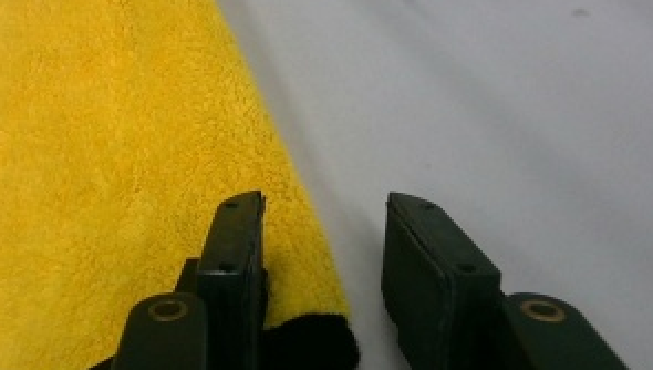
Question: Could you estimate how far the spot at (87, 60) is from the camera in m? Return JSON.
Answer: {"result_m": 0.144}

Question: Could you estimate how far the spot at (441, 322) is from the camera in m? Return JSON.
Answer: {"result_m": 0.072}

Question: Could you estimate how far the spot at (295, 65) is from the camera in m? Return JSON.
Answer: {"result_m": 0.151}

